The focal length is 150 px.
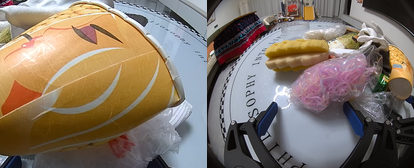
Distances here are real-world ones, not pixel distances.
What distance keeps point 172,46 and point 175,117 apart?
16.2 centimetres

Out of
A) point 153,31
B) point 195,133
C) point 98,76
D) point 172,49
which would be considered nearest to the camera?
point 98,76

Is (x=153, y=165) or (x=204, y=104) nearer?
(x=153, y=165)

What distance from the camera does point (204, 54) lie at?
9.61 inches

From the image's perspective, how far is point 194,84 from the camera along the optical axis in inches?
6.63

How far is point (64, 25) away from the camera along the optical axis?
0.224 ft

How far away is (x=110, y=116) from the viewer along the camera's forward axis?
5.6 cm

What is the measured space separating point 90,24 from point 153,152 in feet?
0.254

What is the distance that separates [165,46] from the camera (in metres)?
0.232

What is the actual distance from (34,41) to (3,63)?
1.7cm

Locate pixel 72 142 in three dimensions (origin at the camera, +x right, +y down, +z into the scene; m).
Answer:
(-0.013, 0.024, 0.058)

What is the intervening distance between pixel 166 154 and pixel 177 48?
0.194 meters

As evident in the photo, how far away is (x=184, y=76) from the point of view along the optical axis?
0.581 feet

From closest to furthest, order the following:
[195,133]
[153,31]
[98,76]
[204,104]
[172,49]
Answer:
[98,76] → [195,133] → [204,104] → [172,49] → [153,31]

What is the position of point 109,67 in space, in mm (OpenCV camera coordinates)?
(2, -6, 58)

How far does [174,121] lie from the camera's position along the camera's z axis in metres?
0.112

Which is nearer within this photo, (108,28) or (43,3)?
(108,28)

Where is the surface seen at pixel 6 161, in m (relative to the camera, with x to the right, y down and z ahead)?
(-0.061, 0.048, 0.072)

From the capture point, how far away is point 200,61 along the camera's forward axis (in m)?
0.216

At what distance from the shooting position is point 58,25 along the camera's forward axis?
0.069 metres

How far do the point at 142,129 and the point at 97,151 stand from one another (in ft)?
0.097

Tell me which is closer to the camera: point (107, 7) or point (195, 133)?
point (107, 7)
